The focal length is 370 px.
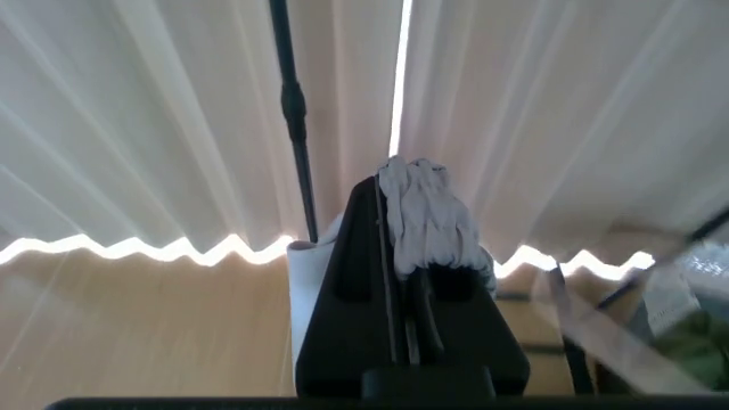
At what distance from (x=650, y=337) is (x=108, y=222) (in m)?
1.519

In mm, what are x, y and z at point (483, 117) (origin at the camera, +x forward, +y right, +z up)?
(775, 248, 178)

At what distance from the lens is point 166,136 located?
2.937ft

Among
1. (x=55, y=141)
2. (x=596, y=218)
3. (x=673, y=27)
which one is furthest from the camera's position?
(x=596, y=218)

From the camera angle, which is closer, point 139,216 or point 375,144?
point 375,144

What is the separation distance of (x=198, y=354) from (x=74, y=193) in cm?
60.1

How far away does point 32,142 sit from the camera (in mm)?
916

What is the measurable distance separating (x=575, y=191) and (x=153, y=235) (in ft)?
4.305

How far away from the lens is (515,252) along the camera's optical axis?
1.201m

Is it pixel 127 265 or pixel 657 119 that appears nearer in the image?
pixel 657 119

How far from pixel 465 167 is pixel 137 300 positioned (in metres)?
1.120

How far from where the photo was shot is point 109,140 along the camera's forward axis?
0.883 metres

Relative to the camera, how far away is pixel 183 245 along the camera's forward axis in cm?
129.0

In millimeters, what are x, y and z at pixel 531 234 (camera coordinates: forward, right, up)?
(1134, 509, -93)

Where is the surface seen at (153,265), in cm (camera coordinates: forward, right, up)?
(129.1, -73.4, -21.8)

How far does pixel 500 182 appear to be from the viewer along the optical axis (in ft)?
3.171

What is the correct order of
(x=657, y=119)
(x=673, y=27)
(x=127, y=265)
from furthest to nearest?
(x=127, y=265)
(x=657, y=119)
(x=673, y=27)

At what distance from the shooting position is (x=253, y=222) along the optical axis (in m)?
1.128

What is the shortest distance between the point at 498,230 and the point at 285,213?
648mm

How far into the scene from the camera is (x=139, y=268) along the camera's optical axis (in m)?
1.285

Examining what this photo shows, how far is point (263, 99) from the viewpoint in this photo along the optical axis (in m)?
0.771

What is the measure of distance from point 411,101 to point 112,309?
1167 mm

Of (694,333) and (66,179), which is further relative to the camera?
(66,179)
